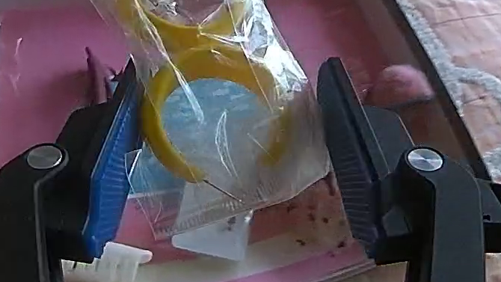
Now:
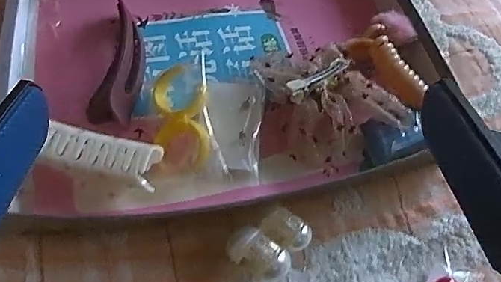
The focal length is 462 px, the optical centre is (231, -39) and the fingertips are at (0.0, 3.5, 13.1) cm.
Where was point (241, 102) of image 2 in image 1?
[235, 174]
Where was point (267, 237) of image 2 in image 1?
out of view
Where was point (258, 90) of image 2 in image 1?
[255, 158]
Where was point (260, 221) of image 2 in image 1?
out of view
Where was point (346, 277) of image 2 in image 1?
out of view
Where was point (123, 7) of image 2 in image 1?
[93, 59]
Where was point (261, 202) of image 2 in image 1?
out of view
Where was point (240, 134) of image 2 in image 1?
[236, 216]
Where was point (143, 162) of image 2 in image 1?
[131, 273]
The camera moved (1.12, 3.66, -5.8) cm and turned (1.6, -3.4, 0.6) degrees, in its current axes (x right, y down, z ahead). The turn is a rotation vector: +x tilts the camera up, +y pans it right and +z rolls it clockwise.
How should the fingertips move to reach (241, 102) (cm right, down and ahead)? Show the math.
Same point in image 1: (235, 174)
Lens distortion: too large to triangulate
Depth ≈ 29.5 cm
Right of the camera ≈ 0.6 cm
Down from the camera ≈ 9.4 cm
Offset = (right, down, depth) - fingertips = (0.6, 9.4, 29.5) - (0.0, 3.5, 13.1) = (0.6, 5.9, 16.4) cm
Between the fingers? no
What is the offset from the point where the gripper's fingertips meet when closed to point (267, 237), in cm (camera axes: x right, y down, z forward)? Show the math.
Same point in image 1: out of view, so can't triangulate
Depth ≈ 22.0 cm
Right of the camera ≈ 2.0 cm
Down from the camera ≈ 15.2 cm
Offset = (right, down, depth) - fingertips = (2.0, 15.2, 22.0) - (0.0, 3.5, 13.1) = (2.0, 11.7, 8.9) cm
Between the fingers? no
